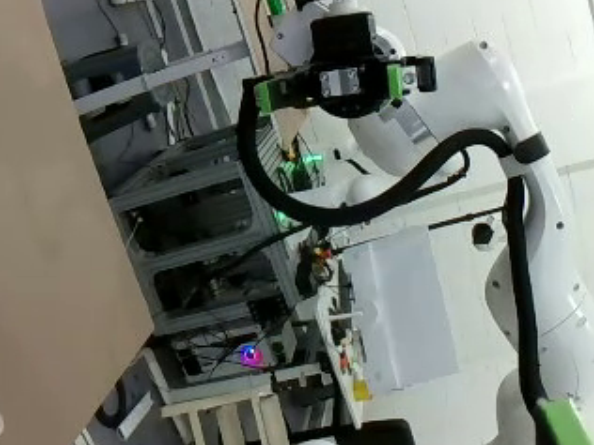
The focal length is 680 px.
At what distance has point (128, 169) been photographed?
9.413ft

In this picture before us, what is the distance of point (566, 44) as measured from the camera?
12.804 ft

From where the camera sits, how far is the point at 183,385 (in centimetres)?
286.6

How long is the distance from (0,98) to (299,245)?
1.880 meters

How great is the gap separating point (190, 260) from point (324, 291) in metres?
0.515

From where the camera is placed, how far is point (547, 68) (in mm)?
3983

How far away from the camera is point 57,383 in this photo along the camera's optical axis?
75.3 centimetres

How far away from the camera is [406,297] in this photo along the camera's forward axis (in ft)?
7.861

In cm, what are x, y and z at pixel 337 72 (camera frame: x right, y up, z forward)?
(3.2, 12.1, 54.2)

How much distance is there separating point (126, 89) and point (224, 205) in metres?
0.621

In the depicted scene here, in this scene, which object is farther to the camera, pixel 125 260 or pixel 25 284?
pixel 125 260

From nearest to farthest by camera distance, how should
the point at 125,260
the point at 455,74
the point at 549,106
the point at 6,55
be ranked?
the point at 455,74 < the point at 6,55 < the point at 125,260 < the point at 549,106

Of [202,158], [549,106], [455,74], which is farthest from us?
[549,106]

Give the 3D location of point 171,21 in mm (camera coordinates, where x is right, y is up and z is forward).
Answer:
(-742, 1185, 3875)

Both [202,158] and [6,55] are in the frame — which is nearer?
[6,55]

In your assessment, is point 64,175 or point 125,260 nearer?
point 64,175

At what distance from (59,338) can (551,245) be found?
0.569 metres

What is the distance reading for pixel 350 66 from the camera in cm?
56.1

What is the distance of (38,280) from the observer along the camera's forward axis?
0.774m

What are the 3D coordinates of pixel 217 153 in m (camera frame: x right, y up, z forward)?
(-0.294, 0.256, 2.495)

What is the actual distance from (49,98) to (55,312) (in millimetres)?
298

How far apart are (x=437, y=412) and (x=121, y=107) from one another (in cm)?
263.5

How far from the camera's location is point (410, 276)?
2.391 m
